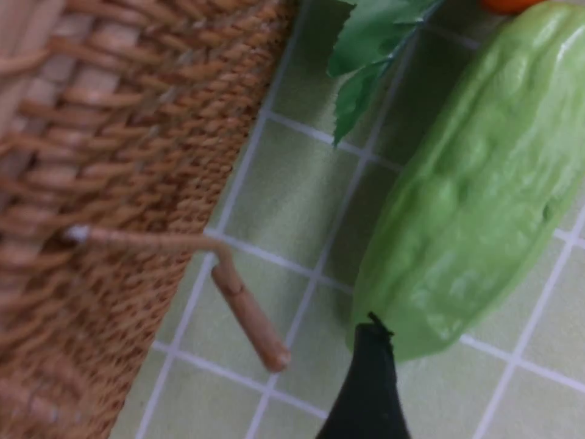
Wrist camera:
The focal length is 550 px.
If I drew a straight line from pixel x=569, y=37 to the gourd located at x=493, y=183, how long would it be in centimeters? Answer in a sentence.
The segment joining pixel x=569, y=37 and the gourd located at x=493, y=183 has a length of 4.2 centimetres.
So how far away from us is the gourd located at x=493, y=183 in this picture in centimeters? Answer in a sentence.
In this image, the depth of the gourd located at x=493, y=183 is roughly 14.7 centimetres.
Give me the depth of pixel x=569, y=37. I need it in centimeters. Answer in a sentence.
In camera coordinates, pixel x=569, y=37 has a depth of 14.1 centimetres.
